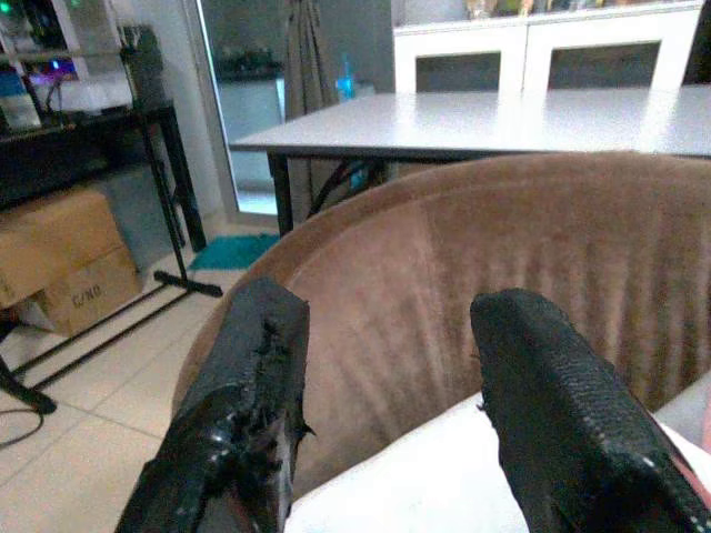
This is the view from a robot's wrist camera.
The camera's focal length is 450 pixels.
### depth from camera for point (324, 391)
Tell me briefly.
About 45.9 cm from the camera.

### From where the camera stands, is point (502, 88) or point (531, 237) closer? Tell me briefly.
Point (531, 237) is in front.

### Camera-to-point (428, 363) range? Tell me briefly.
Maybe 51.2 cm.

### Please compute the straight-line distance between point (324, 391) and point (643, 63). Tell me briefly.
approx 111.8 cm

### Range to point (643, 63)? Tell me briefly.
Estimated at 107.2 cm.

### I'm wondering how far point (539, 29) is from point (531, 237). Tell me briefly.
roughly 85.4 cm

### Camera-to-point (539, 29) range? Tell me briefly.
It's 110.8 cm away.

